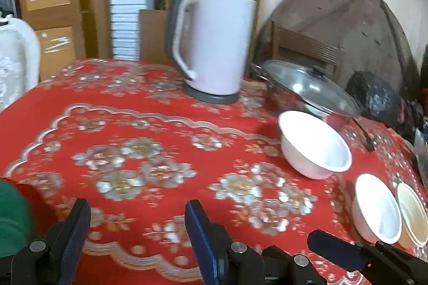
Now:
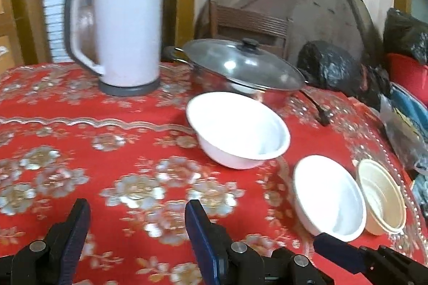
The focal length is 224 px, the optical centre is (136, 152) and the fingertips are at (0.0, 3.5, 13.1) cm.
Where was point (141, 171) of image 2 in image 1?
[240, 171]
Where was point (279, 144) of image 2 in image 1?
[343, 161]
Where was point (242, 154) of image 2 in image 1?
[323, 165]
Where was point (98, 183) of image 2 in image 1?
[205, 178]
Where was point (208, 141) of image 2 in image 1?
[299, 152]
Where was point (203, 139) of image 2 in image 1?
[295, 150]
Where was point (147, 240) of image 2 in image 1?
[251, 230]
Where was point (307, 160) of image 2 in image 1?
[363, 177]
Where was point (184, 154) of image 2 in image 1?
[271, 161]
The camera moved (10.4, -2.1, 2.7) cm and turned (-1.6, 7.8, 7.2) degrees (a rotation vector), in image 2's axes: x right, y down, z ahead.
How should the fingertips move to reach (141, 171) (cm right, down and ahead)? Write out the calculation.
In image 1: (240, 171)
Lens distortion: too large to triangulate
Depth by eye ≈ 29.0 cm
Right of the camera = (x - centre x) × depth / focal length = (141 - 136) × 29.0 / 224 = 0.6 cm
Down from the camera = (y - centre y) × depth / focal length = (171 - 152) × 29.0 / 224 = 2.5 cm
From the fingertips = (right, down, depth) - fingertips = (0.6, 2.5, 29.0) - (0.0, 3.5, 13.1) = (0.6, -1.0, 15.9) cm
Is that point where the fingertips would close? no
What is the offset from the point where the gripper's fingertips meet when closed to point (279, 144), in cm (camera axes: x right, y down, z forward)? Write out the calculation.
In image 1: (343, 161)
Lens distortion: too large to triangulate
Depth by eye ≈ 26.0 cm
Right of the camera ≈ 19.5 cm
Down from the camera ≈ -1.1 cm
From the fingertips = (right, down, depth) - fingertips = (19.5, -1.1, 26.0) - (0.0, 3.5, 13.1) = (19.5, -4.6, 12.9) cm
Is that point where the fingertips would close? no
